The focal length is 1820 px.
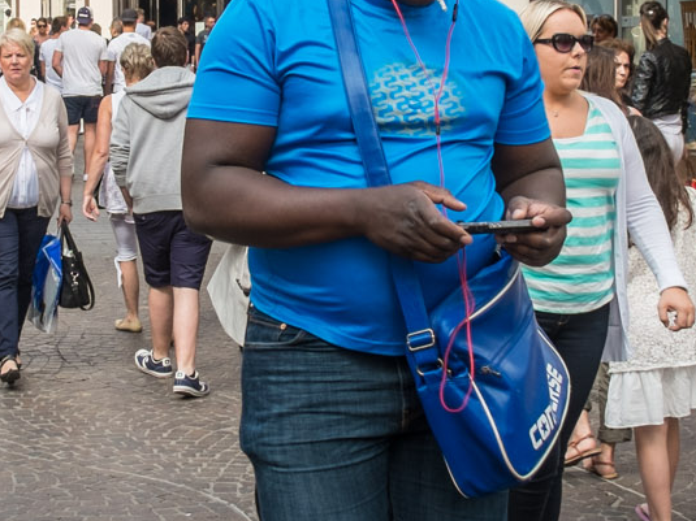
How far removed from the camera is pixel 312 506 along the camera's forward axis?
3084mm

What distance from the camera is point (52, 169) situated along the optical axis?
28.4 feet

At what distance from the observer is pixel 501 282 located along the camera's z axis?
3135mm

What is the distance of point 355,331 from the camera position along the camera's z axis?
3.05 meters

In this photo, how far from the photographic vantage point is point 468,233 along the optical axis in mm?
2924

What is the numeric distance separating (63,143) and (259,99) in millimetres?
5803

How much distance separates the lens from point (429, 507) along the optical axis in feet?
10.5

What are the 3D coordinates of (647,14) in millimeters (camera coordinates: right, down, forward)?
(2170, -1786, 13171)

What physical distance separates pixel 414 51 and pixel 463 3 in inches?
7.7

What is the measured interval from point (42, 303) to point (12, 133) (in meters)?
0.84

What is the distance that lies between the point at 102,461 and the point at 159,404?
3.74 feet

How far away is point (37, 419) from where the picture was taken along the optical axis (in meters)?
7.87

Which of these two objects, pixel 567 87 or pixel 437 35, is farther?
pixel 567 87

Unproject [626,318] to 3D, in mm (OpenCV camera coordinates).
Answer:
(784, 163, 5162)

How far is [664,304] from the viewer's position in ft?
15.5

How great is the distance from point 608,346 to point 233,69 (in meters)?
2.16

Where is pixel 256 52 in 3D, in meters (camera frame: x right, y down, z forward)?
(-0.15, -0.35, 3.05)

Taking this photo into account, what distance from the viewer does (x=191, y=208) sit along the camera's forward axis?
3.12 m

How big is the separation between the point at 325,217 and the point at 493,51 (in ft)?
1.70
